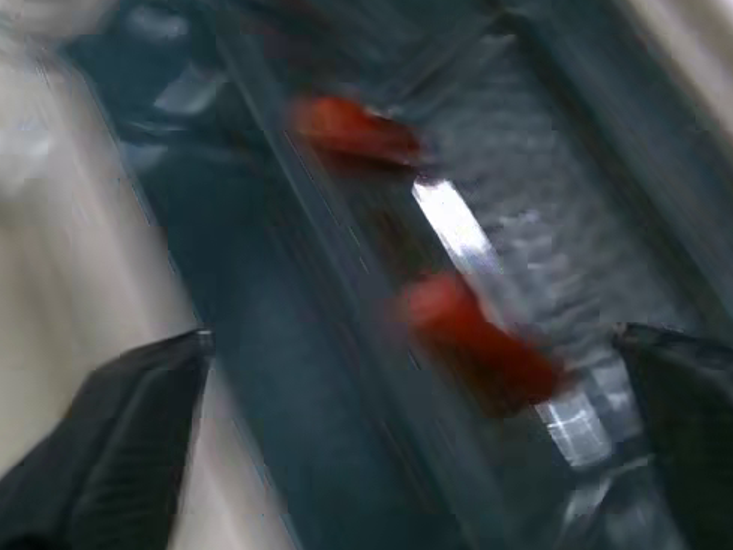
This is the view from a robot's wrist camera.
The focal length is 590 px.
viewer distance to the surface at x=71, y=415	68 millimeters
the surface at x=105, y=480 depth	60 millimeters
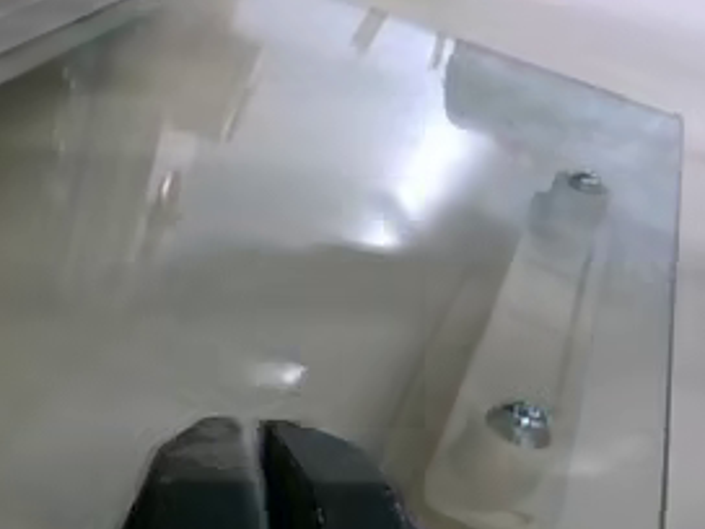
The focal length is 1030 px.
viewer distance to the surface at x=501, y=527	152 millimeters
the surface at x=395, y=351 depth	214 millimeters
